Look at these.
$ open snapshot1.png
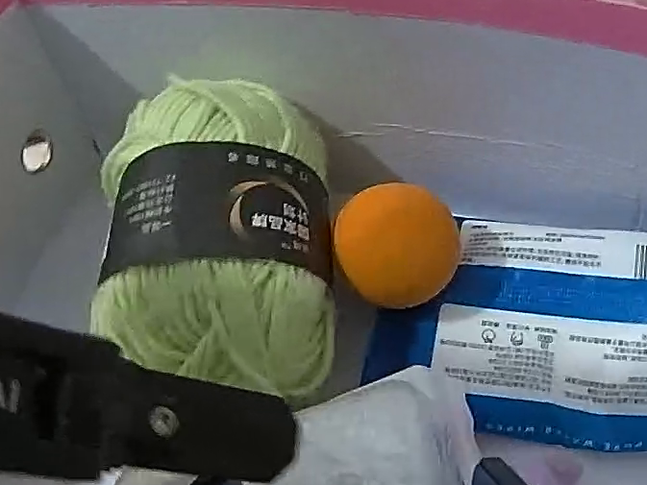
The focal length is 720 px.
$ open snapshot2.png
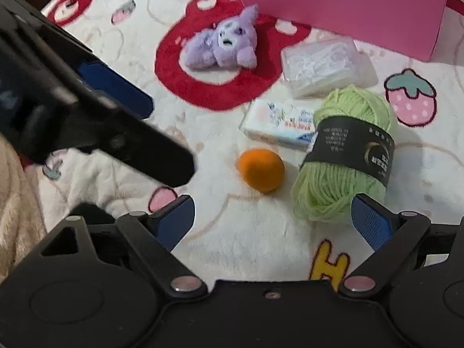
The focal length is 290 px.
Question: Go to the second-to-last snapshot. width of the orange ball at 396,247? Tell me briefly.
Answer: I'd say 36 millimeters.

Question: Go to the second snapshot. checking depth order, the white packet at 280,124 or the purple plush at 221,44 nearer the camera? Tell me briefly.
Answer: It looks like the white packet is nearer.

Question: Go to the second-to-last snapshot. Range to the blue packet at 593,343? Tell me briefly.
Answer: About 192 millimeters.

